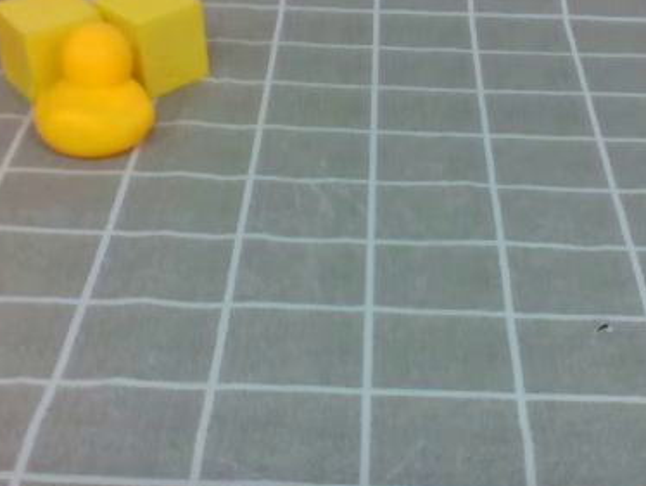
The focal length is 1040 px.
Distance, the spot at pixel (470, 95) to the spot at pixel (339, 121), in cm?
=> 6.7 cm
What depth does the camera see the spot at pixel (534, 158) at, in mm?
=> 453 mm
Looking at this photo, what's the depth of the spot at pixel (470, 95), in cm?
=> 49.4 cm
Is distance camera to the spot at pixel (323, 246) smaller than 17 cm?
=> nope
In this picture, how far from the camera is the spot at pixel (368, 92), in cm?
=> 49.5 cm
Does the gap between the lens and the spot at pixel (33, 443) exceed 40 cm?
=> nope
